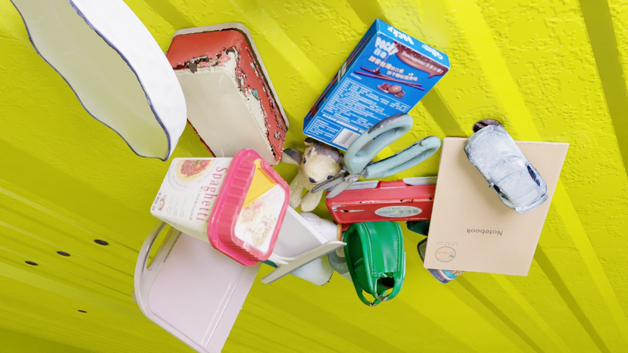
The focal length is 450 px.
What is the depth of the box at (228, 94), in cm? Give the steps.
Edge pixels: (209, 25), (271, 165)
Actual size ≈ 16.7 cm
Apparent size = √((271 - 209)² + (165 - 25)²) = 153 px
Depth = focal length × actual size / apparent size = 450 × 16.7 / 153 = 49.1 cm
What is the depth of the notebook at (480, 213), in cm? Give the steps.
Edge pixels: (516, 141), (495, 273)
Actual size ≈ 17.7 cm
Apparent size = √((516 - 495)² + (273 - 141)²) = 134 px
Depth = focal length × actual size / apparent size = 450 × 17.7 / 134 = 59.4 cm
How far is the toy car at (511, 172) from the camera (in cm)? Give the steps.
Edge pixels: (473, 126), (536, 207)
Actual size ≈ 12.3 cm
Apparent size = √((536 - 473)² + (207 - 126)²) = 103 px
Depth = focal length × actual size / apparent size = 450 × 12.3 / 103 = 53.7 cm
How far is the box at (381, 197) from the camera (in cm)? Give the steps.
Edge pixels: (325, 202), (434, 197)
Actual size ≈ 16.0 cm
Apparent size = √((434 - 325)² + (202 - 197)²) = 109 px
Depth = focal length × actual size / apparent size = 450 × 16.0 / 109 = 66.1 cm
